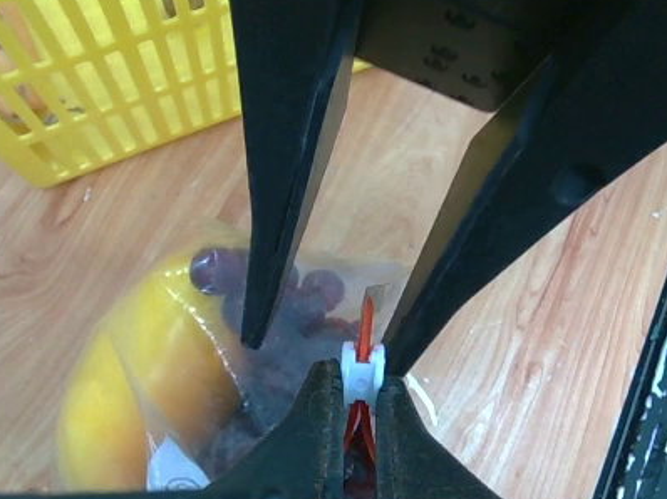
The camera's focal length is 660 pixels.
Distance of pixel [424, 29] relative to the yellow bell pepper near [144, 380]? Answer in m.
0.133
how far is pixel [39, 195] from pixel [20, 262] in real life
Answer in m.
0.045
Find the depth of the yellow bell pepper near [144, 380]. Answer in m.
0.203
Depth comparison between pixel [438, 22] and pixel [230, 354]: which is farther?
pixel [230, 354]
Find the distance between pixel [61, 54] and the camera. Answer in m.
0.308
Work out how far pixel [384, 409] is from the camera's viewpoint. Answer in m.
0.112
I want to know how far pixel [20, 262] is from the camera. Answer in m.
0.396
quick check: pixel [424, 29] or pixel [39, 195] closer to cam?
pixel [424, 29]
